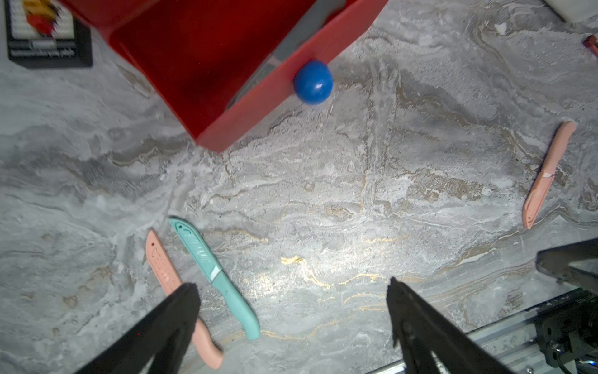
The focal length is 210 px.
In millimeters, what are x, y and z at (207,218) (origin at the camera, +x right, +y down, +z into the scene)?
(-108, 48, 262)

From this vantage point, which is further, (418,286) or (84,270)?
(418,286)

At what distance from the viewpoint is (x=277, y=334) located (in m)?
0.271

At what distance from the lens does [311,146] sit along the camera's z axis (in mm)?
279

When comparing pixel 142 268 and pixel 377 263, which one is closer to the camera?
pixel 142 268

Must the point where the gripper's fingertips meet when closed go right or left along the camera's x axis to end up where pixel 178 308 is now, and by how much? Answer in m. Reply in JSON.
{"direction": "left", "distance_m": 0.045}

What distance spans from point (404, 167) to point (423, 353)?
251 millimetres

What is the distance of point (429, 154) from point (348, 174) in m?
0.125

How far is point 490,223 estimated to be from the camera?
0.310 metres

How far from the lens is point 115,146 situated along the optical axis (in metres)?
0.249

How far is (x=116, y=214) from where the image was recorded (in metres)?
0.250

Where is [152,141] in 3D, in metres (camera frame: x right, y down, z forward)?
(-0.172, -0.040, 0.254)

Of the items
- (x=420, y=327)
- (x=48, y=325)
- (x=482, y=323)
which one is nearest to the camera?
(x=420, y=327)

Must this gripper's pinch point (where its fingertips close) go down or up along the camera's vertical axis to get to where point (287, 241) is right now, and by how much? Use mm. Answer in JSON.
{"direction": "down", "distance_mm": 28}

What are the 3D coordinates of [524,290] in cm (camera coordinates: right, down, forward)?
(34.7, 16.0, 31.6)

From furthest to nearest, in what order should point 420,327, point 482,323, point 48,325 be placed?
point 482,323 > point 48,325 > point 420,327

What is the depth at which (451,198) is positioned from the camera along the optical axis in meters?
0.303

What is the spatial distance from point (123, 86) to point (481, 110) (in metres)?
0.488

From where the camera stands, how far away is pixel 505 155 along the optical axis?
1.031ft

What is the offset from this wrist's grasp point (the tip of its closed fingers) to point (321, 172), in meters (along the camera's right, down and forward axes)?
(0.036, -0.056, 0.185)

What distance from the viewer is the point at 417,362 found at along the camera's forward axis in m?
0.081

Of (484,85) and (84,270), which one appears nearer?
(84,270)

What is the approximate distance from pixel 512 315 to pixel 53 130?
2.152 feet

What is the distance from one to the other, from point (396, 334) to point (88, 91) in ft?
1.193

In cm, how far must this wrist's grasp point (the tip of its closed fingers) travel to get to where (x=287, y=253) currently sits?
18.3

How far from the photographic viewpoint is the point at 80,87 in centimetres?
24.5

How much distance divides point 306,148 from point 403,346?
21.8 centimetres
